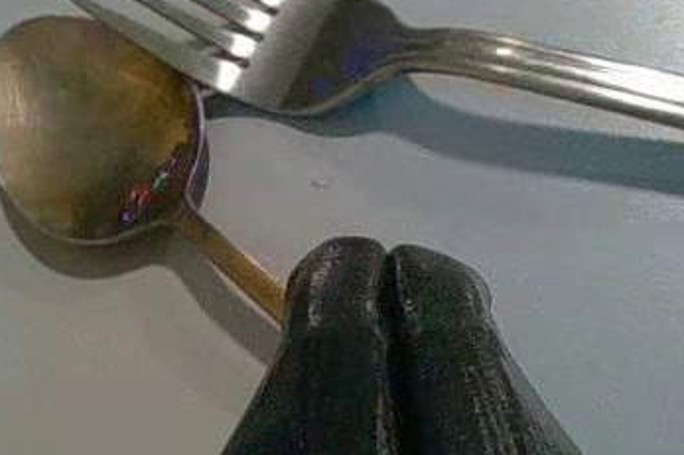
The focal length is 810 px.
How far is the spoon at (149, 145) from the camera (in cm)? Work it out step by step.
Actual size ≈ 3.3 cm
Opposite edges: (113, 242), (176, 76)
Size in the image = sqrt((176 - 113)^2 + (242 - 76)^2) = 178 px
Depth = focal length * actual size / size in the image = 810 * 3.3 / 178 = 15.0 cm
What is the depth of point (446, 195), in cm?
12.0
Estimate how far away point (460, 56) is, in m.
0.13
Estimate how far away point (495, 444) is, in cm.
6.3
